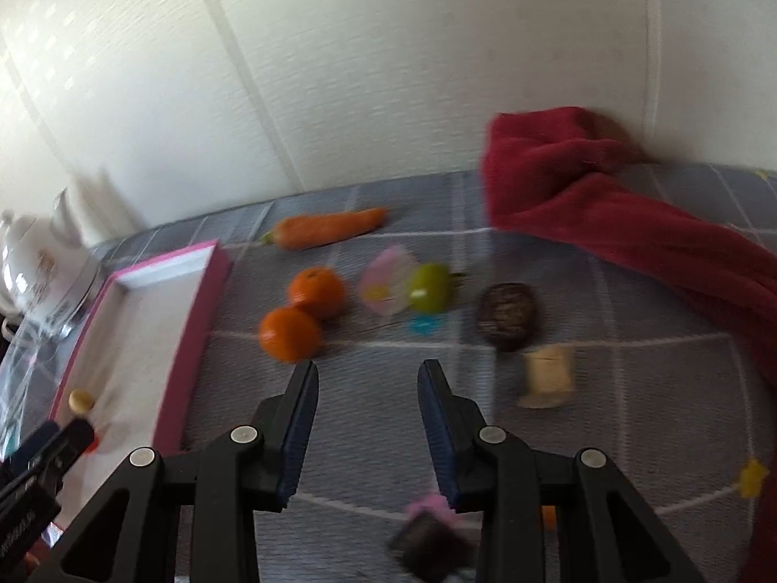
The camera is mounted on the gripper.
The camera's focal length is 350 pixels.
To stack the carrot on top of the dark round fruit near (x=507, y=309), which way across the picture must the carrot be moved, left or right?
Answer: right
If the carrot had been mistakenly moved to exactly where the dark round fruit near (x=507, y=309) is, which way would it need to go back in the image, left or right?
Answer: left
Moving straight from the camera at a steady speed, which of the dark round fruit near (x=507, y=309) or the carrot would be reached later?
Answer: the carrot
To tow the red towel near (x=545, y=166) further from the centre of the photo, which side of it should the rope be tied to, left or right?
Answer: right
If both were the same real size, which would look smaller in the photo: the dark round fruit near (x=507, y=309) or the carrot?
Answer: the carrot
